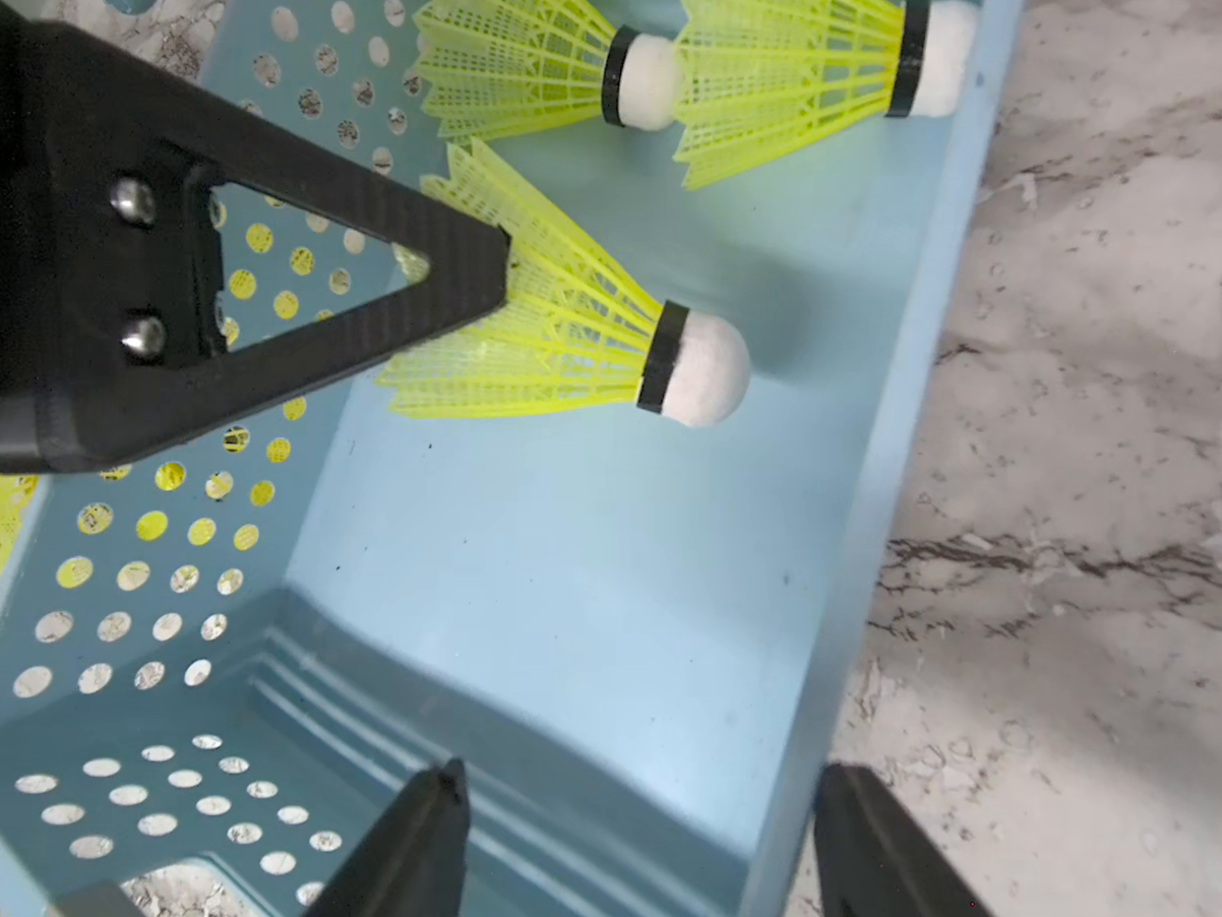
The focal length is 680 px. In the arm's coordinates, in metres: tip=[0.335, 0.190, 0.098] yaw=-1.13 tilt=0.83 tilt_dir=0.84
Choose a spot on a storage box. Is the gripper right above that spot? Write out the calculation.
Storage box: at (568, 621)
Going straight down, the gripper lands at: (762, 735)
Gap right in the picture ≈ -0.056 m
Gap up in the picture ≈ 0.026 m
Picture right, in the arm's axes = (cos(yaw), sin(yaw)) = (cos(-1.13), sin(-1.13)) = (0.427, -0.904)
Picture up, in the arm's axes = (-sin(yaw), cos(yaw)) = (0.904, 0.427)
Move = gap right * picture right + gap up * picture up = -0.056 * (0.427, -0.904) + 0.026 * (0.904, 0.427) = (0.000, 0.062) m
Target = tip + move = (0.335, 0.190) + (0.000, 0.062) = (0.335, 0.252) m
Length of the move = sqrt(0.000^2 + 0.062^2) = 0.062 m
Lined up (within 0.02 m)? 0.062 >= 0.02, so no
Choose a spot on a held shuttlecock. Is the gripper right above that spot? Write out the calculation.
Held shuttlecock: at (592, 338)
Going straight down, the gripper lands at: (762, 735)
Gap right in the picture ≈ -0.021 m
Gap up in the picture ≈ 0.082 m
Picture right, in the arm's axes = (cos(yaw), sin(yaw)) = (cos(-1.13), sin(-1.13)) = (0.427, -0.904)
Picture up, in the arm's axes = (-sin(yaw), cos(yaw)) = (0.904, 0.427)
Move = gap right * picture right + gap up * picture up = -0.021 * (0.427, -0.904) + 0.082 * (0.904, 0.427) = (0.065, 0.054) m
Target = tip + move = (0.335, 0.190) + (0.065, 0.054) = (0.400, 0.244) m
Length of the move = sqrt(0.065^2 + 0.054^2) = 0.085 m
Lined up (within 0.02 m)? 0.085 >= 0.02, so no
